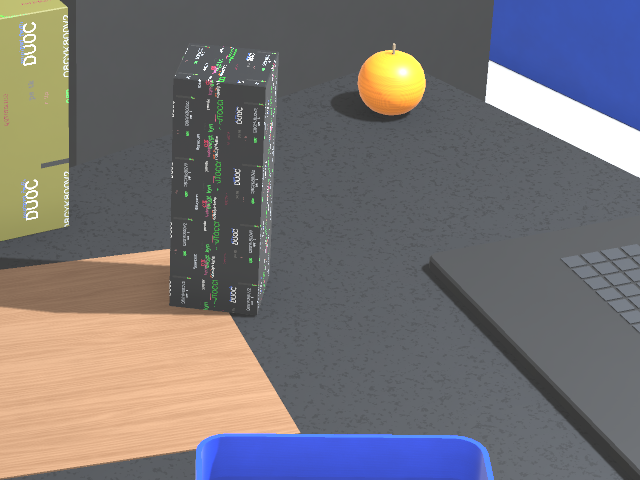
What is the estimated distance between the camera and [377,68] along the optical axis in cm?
215.6

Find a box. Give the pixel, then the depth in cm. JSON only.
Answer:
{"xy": [222, 177], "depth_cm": 179.8}

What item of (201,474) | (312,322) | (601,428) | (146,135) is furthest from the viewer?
(146,135)

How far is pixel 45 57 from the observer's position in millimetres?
1883

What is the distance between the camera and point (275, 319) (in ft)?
6.073

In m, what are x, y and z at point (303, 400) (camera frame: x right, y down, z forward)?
(-0.012, 0.119, 1.749)

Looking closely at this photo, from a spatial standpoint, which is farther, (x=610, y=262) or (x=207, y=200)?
(x=610, y=262)

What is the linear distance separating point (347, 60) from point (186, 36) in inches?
12.81

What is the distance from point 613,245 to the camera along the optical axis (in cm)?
195.9

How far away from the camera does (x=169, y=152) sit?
209.8 centimetres

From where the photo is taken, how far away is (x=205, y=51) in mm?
1807

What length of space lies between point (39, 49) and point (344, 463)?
451 mm

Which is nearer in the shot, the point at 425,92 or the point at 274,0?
the point at 425,92

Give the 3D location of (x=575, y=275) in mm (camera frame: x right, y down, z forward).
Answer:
(207, 29, 1911)

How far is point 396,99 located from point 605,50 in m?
1.631

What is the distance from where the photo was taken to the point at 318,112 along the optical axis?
2.185m

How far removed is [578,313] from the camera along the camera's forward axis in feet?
6.094

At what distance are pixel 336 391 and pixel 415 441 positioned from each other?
130 mm
